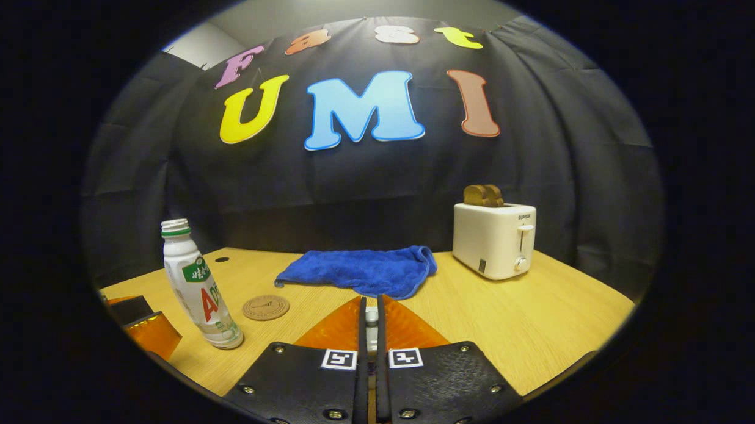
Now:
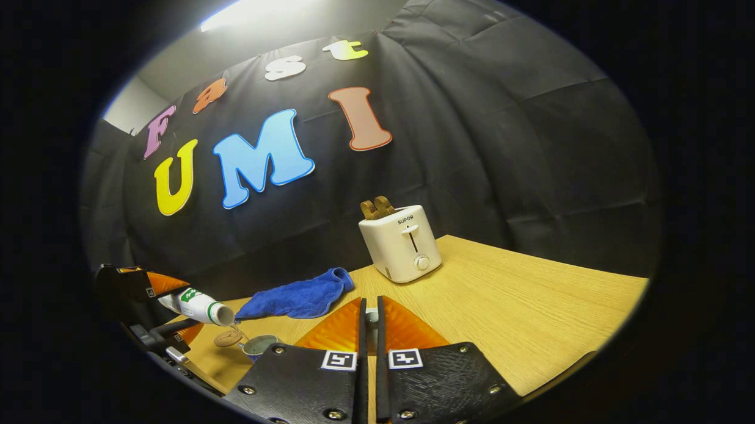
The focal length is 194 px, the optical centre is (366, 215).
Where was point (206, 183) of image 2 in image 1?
[289, 119]
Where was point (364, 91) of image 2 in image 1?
[481, 80]
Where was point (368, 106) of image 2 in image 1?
[483, 94]
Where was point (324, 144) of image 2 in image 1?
[435, 116]
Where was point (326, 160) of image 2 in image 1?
[433, 132]
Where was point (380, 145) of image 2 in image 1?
[489, 135]
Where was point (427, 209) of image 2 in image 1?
hidden
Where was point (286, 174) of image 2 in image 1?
[391, 132]
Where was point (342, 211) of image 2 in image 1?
[437, 188]
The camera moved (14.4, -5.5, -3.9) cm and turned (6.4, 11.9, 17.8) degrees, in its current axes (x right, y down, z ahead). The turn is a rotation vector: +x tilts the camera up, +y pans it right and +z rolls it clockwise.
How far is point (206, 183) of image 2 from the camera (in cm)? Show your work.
Same point in image 1: (289, 119)
Lens distortion: too large to triangulate
Depth by eye ≈ 55.6 cm
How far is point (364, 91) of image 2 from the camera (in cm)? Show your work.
Same point in image 1: (481, 80)
Lens distortion: too large to triangulate
Depth by eye ≈ 65.5 cm
